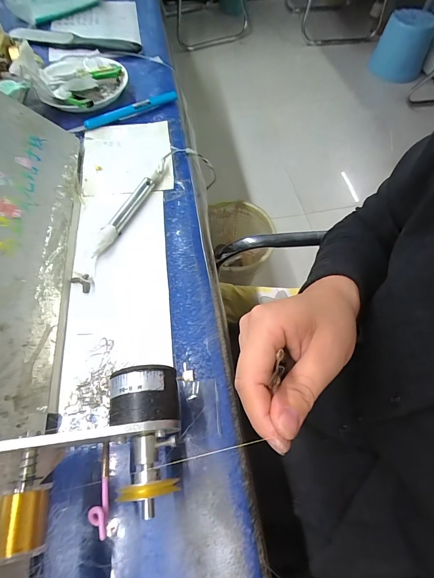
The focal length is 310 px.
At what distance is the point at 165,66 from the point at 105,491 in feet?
1.94

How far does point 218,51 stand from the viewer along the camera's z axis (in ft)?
7.83

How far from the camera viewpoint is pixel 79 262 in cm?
31.4

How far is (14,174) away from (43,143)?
0.07m

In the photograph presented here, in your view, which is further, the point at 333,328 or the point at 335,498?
the point at 335,498

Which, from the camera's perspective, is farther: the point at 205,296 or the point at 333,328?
the point at 205,296

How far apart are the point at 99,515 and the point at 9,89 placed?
451 millimetres

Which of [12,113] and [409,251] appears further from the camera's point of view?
[12,113]

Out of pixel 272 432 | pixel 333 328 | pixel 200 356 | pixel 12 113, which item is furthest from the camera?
pixel 12 113

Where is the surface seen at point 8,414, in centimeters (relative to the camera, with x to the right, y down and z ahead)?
(-14.9, 9.0, 22.3)

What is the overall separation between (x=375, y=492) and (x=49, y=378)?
0.31 meters

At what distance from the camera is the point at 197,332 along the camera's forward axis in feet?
0.94

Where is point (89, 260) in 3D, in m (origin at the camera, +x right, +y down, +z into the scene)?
(-0.129, -0.029, 0.316)

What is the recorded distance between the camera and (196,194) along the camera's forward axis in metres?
0.38

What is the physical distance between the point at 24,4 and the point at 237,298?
0.63 m

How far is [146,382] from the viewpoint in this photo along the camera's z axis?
20.2 cm

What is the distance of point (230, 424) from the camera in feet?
0.82

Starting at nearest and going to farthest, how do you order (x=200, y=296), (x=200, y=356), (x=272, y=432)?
(x=272, y=432), (x=200, y=356), (x=200, y=296)

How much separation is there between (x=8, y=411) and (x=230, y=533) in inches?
7.05

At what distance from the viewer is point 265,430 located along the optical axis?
0.17m

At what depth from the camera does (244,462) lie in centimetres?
23.8

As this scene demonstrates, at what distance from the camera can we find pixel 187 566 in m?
0.20

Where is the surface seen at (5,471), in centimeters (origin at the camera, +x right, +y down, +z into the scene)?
(-12.0, 10.4, 17.7)
